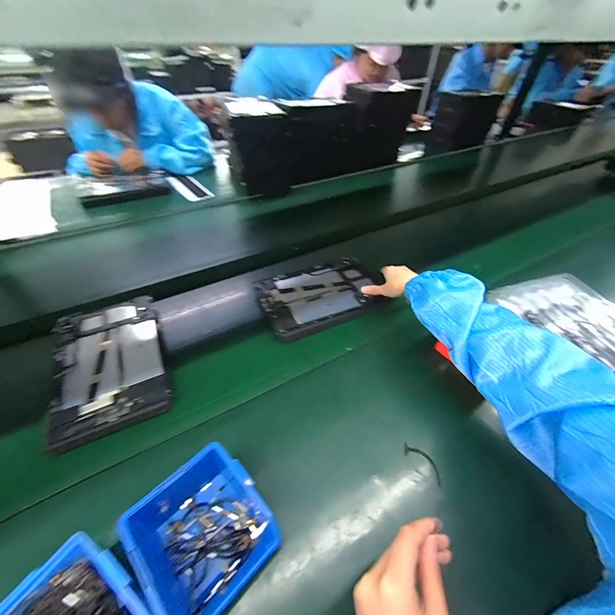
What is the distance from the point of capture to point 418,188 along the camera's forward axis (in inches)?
45.91

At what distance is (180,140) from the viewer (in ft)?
3.319

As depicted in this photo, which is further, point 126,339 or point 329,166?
point 329,166

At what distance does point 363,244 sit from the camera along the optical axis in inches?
29.75

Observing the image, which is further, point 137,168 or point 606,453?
point 137,168

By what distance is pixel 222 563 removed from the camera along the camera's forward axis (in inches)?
12.13

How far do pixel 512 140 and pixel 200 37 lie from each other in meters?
1.711

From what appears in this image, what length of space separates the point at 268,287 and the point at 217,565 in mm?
432

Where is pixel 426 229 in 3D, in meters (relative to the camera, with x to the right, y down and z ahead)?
(0.348, -0.228, 0.848)

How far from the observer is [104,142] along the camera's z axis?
39.38 inches

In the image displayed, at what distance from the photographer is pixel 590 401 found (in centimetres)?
26.5

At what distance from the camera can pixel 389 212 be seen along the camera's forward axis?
1.102m

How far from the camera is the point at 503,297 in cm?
57.2

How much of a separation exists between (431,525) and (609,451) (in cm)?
15.5

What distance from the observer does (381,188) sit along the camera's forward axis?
109.5 centimetres

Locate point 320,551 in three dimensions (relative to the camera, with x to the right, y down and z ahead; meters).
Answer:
(0.015, 0.275, 0.328)

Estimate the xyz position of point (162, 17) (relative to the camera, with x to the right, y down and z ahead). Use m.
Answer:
(-0.075, -0.149, 0.150)

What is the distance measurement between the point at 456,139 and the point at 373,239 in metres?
0.888

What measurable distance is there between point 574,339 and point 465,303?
28.7cm

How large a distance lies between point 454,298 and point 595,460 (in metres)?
0.217

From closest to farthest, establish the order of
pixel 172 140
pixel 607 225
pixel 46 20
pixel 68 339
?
pixel 46 20
pixel 68 339
pixel 607 225
pixel 172 140

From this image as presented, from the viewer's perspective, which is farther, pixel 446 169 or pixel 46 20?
pixel 446 169

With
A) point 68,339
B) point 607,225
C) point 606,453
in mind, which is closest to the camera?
point 606,453
